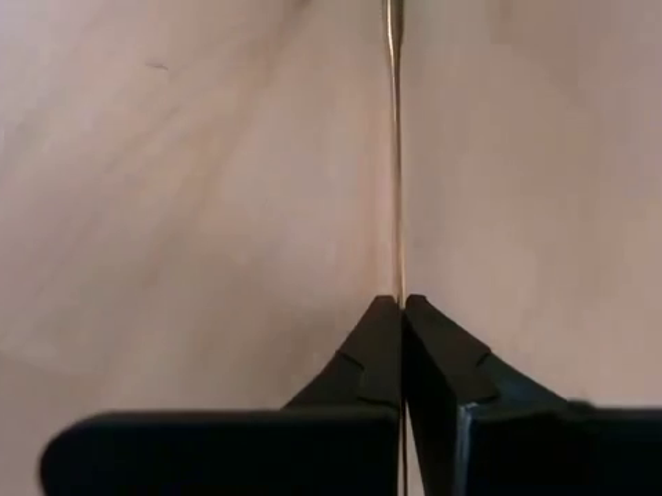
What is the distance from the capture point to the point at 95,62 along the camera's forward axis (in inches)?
4.49

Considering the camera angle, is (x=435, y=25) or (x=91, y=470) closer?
(x=91, y=470)

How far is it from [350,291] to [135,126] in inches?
2.71

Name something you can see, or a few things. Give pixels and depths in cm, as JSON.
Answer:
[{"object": "gold blade", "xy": [399, 248], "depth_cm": 12.5}]

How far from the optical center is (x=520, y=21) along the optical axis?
0.142 metres

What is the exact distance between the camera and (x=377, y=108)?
128mm

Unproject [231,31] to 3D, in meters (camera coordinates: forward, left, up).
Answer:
(0.122, 0.027, 0.058)

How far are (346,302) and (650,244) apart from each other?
107mm

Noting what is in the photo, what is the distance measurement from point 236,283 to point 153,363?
27mm

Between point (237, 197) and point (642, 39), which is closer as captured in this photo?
point (237, 197)

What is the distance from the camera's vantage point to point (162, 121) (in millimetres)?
116

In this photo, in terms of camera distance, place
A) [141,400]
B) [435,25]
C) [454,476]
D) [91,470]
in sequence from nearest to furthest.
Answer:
1. [91,470]
2. [454,476]
3. [141,400]
4. [435,25]

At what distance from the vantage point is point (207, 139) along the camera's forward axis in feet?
0.386

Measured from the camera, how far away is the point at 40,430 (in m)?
0.103

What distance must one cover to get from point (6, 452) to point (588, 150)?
7.03 inches

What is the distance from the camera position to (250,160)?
0.119 metres

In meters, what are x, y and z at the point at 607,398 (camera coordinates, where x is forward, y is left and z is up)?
(0.134, -0.086, -0.047)

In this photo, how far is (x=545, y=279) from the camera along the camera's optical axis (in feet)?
0.439
